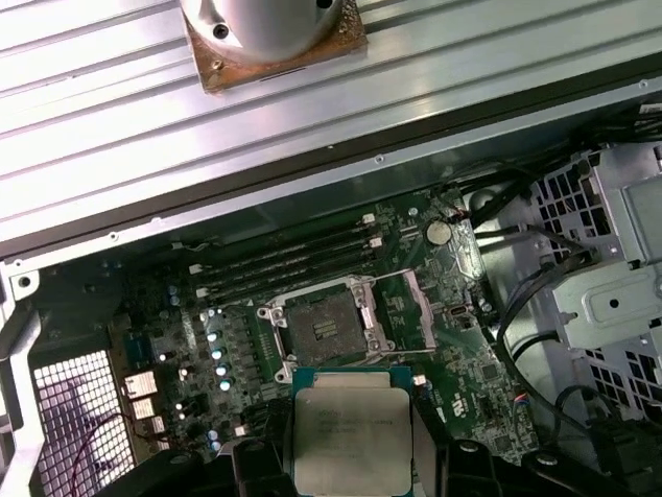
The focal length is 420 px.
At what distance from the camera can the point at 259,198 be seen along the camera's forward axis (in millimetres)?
205

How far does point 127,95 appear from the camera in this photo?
388 mm

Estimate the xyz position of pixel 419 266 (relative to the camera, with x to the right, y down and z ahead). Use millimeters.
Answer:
(74, 15, 350)

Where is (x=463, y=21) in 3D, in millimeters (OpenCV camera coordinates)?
(124, -214, 391)

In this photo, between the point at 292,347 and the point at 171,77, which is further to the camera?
the point at 171,77

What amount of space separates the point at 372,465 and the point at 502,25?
0.403m

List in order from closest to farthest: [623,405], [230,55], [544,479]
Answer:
[544,479], [623,405], [230,55]

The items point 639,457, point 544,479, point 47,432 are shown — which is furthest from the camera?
point 639,457

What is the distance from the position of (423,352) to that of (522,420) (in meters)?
0.099

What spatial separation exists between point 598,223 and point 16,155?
493 millimetres

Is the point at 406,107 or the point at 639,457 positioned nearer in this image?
the point at 639,457

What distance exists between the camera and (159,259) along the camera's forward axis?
1.080ft

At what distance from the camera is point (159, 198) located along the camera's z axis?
0.204m

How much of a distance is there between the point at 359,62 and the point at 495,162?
157 millimetres

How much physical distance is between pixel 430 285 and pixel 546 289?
9.5 cm

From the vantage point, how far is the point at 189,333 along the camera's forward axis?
34.6 centimetres

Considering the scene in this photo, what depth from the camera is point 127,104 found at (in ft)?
1.269

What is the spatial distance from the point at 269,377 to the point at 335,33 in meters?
0.310

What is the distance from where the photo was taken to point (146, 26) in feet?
1.288

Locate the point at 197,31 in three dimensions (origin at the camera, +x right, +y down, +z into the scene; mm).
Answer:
(-117, -191, 364)

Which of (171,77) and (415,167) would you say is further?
(171,77)

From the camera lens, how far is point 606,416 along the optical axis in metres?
0.343

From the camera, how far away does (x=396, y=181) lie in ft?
0.992
